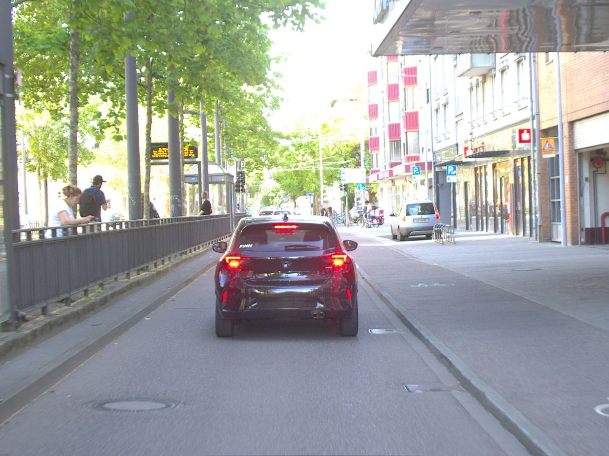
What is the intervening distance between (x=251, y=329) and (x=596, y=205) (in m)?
28.1

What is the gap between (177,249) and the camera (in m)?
27.6

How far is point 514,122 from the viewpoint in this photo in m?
52.7

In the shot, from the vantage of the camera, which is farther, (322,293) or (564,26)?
(564,26)

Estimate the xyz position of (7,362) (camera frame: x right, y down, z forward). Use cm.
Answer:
(-259, 116, 1136)

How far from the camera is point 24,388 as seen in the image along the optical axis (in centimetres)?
1052

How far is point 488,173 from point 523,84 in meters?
10.2

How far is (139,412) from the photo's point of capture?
1038 cm

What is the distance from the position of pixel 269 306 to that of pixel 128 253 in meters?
6.23

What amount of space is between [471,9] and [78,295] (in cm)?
781

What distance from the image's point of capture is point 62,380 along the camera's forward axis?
11.4 metres

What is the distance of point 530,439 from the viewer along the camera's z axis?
8.66 metres

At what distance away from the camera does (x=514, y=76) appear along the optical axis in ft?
172

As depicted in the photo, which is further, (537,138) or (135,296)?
(537,138)

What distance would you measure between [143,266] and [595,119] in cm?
2133

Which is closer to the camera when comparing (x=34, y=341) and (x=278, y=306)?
(x=34, y=341)

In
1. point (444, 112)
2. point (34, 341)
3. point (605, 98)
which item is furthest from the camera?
point (444, 112)

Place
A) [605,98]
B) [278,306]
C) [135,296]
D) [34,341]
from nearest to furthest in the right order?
[34,341]
[278,306]
[135,296]
[605,98]

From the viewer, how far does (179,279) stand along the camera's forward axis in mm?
25948

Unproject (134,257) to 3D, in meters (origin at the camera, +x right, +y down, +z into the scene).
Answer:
(-2.71, 0.47, 20.81)

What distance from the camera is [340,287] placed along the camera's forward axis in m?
14.6

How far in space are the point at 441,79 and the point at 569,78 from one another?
114ft

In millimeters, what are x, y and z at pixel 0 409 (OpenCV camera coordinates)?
(-2230, 1326, 9560)
